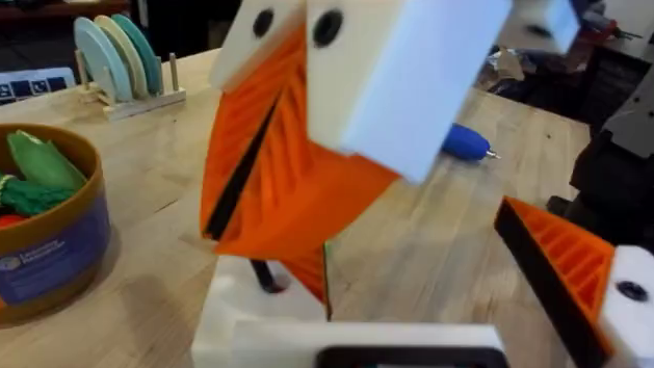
Question: What is the distance between the camera and the point at [380, 142]? Round it.
Answer: 10 cm

Question: how far away is the point at [182, 340] from the camera in this shot
Round it.
Answer: 29 cm

Question: What's the camera depth reading for the point at [147, 230]? Round it.
Answer: 38 cm

